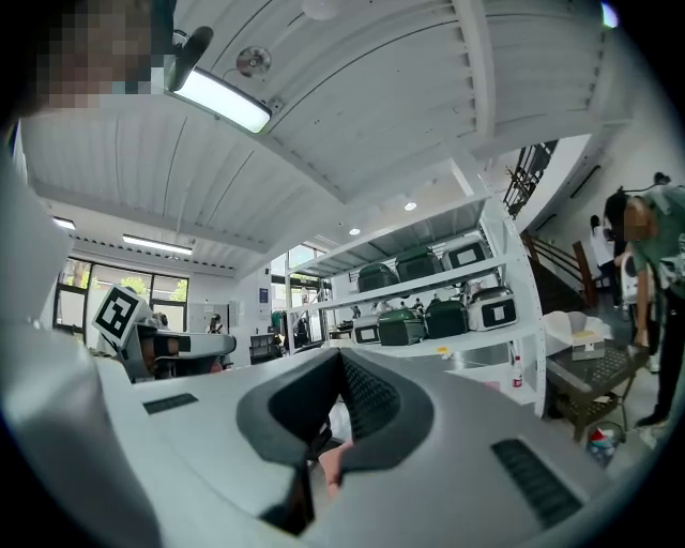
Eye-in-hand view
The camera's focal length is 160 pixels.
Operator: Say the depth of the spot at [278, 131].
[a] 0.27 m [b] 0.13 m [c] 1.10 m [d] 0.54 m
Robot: [c] 1.10 m
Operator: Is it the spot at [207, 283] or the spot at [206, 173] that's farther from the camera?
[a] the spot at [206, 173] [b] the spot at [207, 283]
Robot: [b] the spot at [207, 283]
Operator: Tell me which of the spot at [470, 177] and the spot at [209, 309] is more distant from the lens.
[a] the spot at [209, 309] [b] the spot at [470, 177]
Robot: [a] the spot at [209, 309]
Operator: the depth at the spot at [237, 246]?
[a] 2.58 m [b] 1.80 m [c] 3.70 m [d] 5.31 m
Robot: [a] 2.58 m
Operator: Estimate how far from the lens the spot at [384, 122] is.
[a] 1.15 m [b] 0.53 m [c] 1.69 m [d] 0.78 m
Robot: [a] 1.15 m
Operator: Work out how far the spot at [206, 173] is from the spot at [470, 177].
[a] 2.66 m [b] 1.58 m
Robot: [a] 2.66 m
